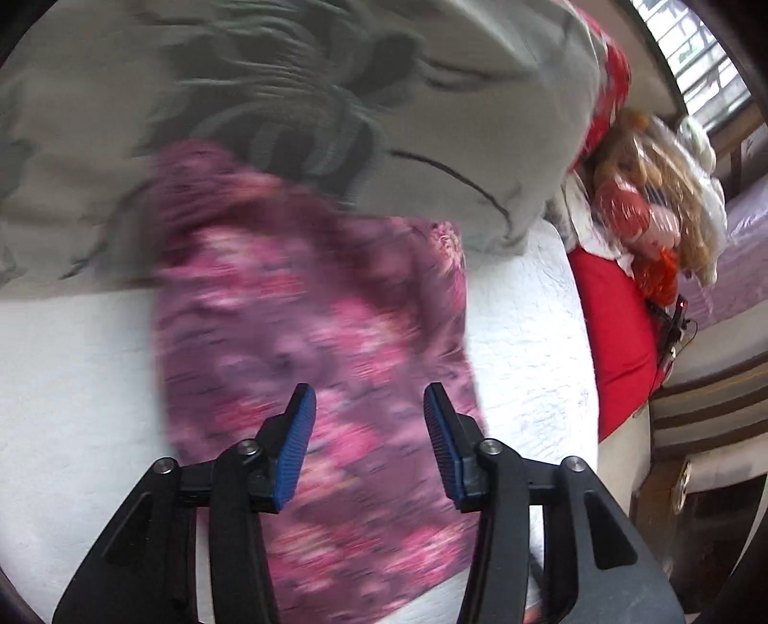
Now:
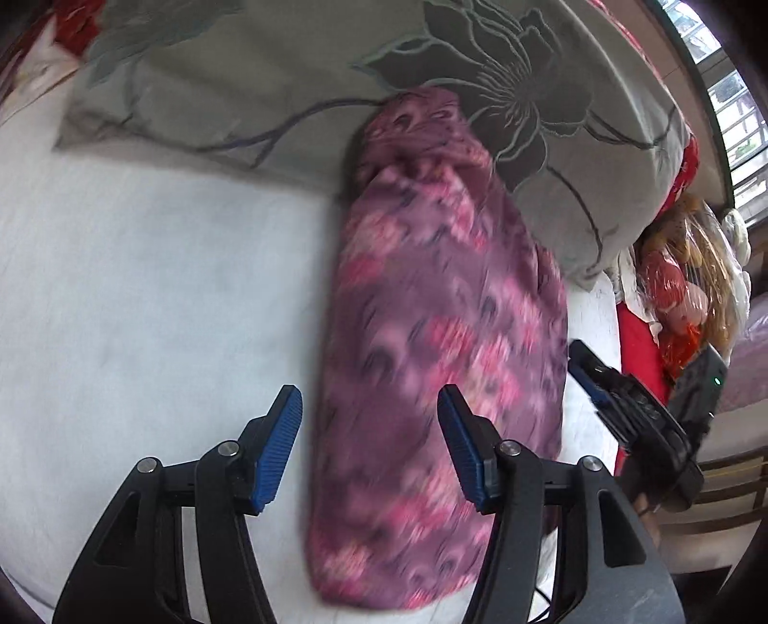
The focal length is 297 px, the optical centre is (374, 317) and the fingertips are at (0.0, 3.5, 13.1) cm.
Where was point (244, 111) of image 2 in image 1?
[75, 235]
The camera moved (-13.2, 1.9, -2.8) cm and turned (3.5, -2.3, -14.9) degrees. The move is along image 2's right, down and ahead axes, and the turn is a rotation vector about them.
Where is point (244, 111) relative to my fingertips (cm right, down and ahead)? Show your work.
In image 1: (75, 235)
Lens distortion: too large to triangulate
Depth by eye ~ 12.6 cm
Right of the camera ~ -7.4 cm
Down from the camera ~ -11.7 cm
Offset = (right, down, depth) - fingertips = (-7.4, -11.7, 12.6) - (0.0, 3.5, 13.1) = (-7.4, -15.2, -0.5) cm
Would the fingertips close on that exact spot? no
